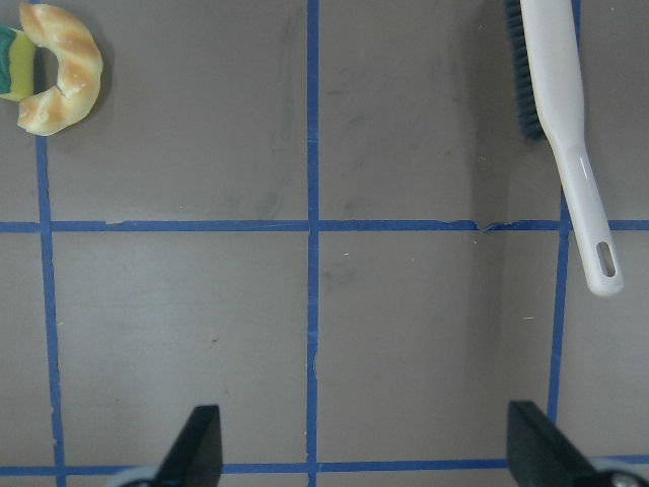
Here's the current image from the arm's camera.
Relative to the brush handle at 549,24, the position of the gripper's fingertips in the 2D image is lower.
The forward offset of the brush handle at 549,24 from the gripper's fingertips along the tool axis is 0.23 meters.
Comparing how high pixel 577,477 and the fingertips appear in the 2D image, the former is lower.
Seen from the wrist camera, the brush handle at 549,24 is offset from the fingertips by 0.16 meters to the right.
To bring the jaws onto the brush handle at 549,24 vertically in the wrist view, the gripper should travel 0.21 meters up.
